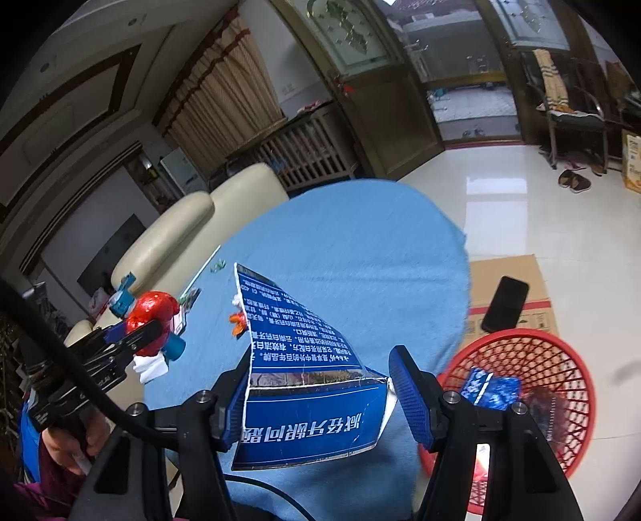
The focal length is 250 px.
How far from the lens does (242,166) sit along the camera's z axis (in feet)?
8.852

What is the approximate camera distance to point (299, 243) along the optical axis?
576mm

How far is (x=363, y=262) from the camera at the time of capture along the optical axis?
1.361 feet

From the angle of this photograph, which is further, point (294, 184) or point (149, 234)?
point (294, 184)

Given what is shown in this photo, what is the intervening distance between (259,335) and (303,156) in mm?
2476

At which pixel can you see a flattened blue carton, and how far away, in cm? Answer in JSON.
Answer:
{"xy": [309, 401], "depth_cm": 8.7}

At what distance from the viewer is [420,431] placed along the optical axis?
69mm

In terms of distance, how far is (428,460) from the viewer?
196mm

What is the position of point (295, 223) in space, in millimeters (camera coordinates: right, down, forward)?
(-82, -168, 681)

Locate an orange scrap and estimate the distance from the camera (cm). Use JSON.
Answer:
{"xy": [237, 321], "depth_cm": 45.8}

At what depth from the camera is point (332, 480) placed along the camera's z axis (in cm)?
20.7

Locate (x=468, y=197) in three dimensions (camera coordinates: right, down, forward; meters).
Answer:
(0.978, -0.576, 1.398)

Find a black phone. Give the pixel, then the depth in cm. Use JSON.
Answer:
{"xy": [505, 299], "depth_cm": 40.5}

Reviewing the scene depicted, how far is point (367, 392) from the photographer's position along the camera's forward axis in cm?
10.3

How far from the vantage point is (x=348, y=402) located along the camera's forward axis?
0.097m

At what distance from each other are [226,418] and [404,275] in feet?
1.060

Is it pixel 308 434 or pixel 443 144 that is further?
pixel 443 144

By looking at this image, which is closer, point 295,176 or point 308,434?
point 308,434

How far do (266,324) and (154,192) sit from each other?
5.123 metres

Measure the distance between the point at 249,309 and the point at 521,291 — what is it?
0.531 metres
